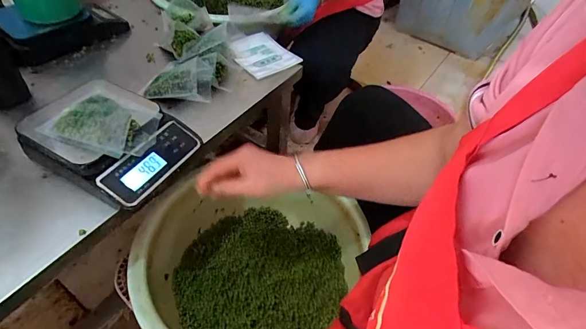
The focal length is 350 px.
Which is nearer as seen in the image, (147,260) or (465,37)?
(147,260)

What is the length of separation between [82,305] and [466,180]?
2.929 feet

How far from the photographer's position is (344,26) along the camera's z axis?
1023 mm

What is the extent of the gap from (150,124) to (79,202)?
13.7 cm

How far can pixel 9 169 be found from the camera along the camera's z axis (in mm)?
494

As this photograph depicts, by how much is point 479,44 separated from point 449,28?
16.5cm

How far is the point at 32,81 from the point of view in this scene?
0.622 meters

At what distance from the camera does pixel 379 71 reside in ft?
5.319

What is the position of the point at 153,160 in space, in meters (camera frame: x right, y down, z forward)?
(-0.193, -0.006, 0.483)

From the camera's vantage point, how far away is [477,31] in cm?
159.3

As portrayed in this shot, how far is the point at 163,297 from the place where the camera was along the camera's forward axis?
1.917 ft

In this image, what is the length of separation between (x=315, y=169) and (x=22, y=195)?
0.395 metres

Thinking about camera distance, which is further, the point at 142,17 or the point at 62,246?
the point at 142,17

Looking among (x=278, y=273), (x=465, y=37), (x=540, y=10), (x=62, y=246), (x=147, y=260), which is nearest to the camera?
(x=62, y=246)

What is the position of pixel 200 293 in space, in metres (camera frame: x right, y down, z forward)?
(-0.158, 0.222, 0.599)

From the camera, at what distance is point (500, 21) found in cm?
156.9

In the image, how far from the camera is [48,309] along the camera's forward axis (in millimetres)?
774

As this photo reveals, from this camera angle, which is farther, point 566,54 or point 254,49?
point 254,49

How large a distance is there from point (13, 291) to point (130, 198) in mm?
150

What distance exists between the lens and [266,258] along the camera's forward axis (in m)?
0.654

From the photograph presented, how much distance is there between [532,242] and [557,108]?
77mm

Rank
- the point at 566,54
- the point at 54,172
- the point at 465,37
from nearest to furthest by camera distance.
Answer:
the point at 566,54, the point at 54,172, the point at 465,37

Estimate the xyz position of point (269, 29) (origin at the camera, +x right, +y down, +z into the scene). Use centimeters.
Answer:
(-5.2, -30.4, 78.5)
